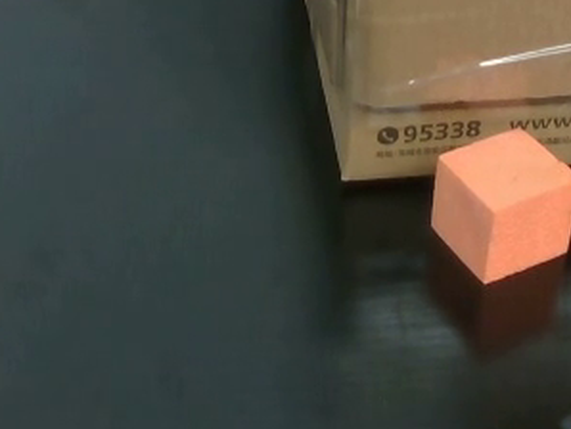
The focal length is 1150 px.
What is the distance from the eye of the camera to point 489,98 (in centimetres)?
44.5

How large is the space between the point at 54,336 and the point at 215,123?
137mm

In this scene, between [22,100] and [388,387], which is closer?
[388,387]

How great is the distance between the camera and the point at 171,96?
521mm

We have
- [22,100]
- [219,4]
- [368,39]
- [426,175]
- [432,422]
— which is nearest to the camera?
[432,422]

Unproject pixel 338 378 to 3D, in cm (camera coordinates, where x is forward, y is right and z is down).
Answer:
(39.5, 1.8, 5.6)

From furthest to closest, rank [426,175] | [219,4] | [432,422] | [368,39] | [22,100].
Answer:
[219,4]
[22,100]
[426,175]
[368,39]
[432,422]

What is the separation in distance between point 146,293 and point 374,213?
9.7 cm

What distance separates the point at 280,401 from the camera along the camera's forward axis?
0.388 metres

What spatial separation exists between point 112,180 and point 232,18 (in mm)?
134

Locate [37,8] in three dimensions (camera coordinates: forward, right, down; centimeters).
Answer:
(58.0, -12.6, -10.5)

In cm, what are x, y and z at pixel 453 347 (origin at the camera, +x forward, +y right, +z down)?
(40.6, 5.7, 4.6)

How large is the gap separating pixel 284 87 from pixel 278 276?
123mm

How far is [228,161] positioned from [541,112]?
0.125 m

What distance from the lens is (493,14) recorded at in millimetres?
417

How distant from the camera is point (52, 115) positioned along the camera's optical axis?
512mm

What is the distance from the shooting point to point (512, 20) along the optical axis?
1.377ft

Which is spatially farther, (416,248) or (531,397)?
(416,248)

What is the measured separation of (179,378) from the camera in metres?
0.395

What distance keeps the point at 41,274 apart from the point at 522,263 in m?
0.179

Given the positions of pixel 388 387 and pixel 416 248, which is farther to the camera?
pixel 416 248

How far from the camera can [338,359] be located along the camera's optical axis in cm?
40.2

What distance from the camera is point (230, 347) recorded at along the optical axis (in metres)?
0.405
